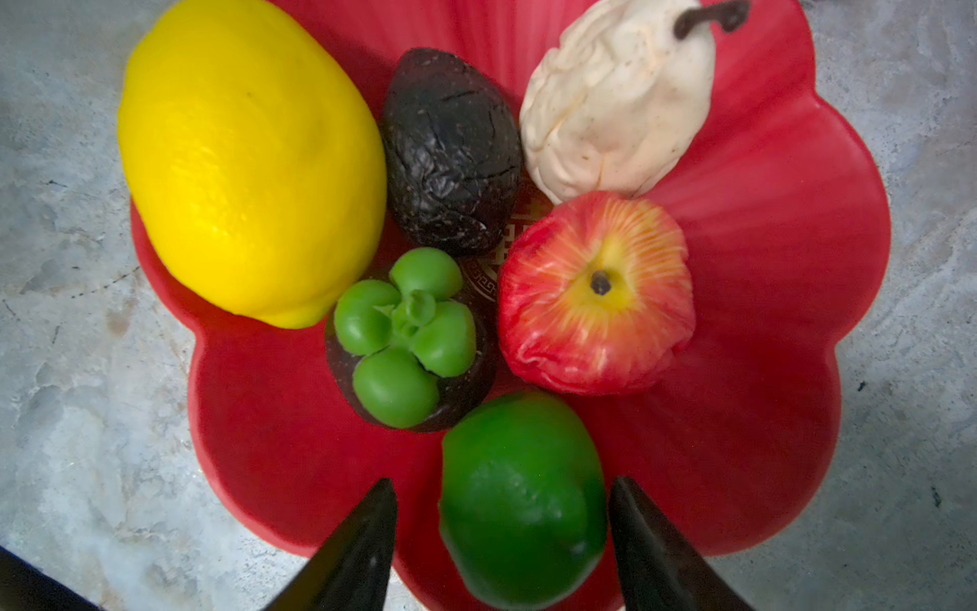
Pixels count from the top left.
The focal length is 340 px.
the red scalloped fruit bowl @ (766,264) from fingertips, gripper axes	right: 4.4 inches, then up: 1.4 inches, then forward: 2.9 inches
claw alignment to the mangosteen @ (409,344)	left: 1.0 inches, then up: 1.3 inches
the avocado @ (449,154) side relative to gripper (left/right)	left
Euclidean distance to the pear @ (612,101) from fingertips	4.3 inches
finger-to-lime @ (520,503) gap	0.6 inches
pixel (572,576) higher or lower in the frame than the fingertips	lower
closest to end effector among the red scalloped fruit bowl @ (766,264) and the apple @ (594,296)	the apple
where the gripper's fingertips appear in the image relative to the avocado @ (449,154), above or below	below
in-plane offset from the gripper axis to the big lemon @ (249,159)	left: 2.5 inches, then up: 3.1 inches
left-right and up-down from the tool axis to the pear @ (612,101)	right: 1.2 inches, then up: 3.6 inches
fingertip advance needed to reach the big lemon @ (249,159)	1.2 inches
